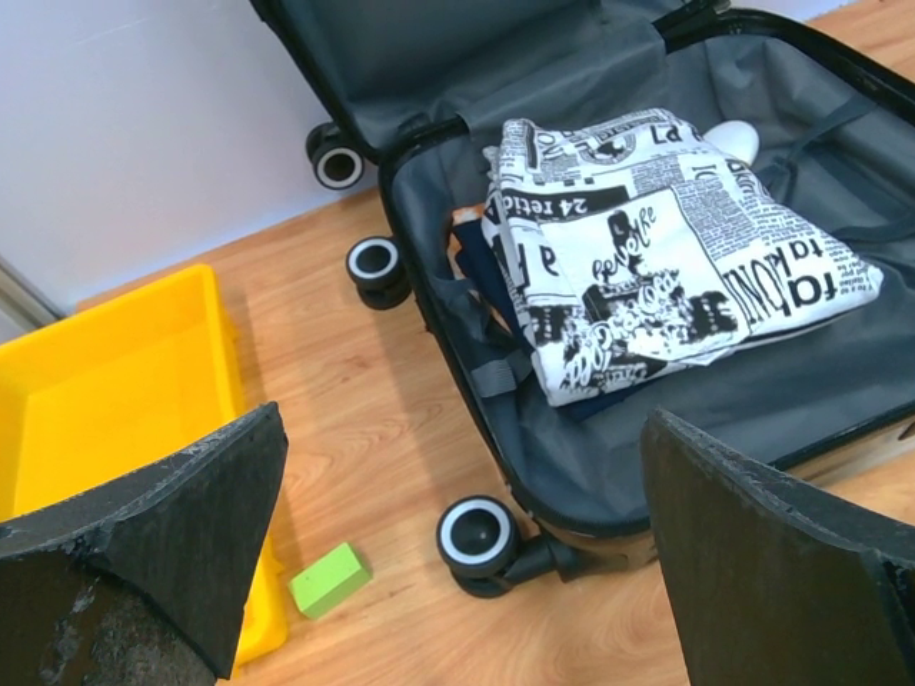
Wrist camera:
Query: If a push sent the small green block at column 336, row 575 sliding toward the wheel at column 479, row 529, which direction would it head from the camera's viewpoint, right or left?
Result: right
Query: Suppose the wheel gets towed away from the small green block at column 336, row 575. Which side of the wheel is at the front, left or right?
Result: right
